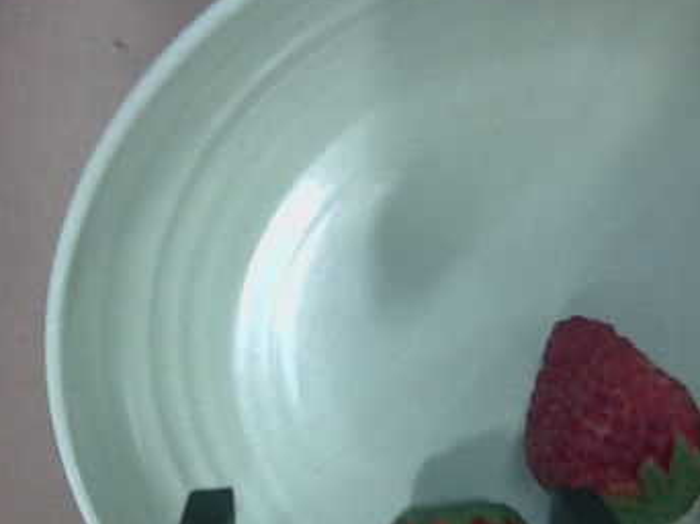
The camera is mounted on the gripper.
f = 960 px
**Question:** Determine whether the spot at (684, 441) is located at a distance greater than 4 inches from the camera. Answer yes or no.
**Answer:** Yes

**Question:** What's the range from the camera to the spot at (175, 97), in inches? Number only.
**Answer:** 6.2

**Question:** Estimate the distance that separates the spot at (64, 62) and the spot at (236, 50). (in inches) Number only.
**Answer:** 1.8

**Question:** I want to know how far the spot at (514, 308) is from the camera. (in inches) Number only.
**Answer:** 7.2

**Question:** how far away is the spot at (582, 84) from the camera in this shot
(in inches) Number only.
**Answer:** 6.4

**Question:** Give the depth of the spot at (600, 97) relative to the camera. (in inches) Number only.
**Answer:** 6.4

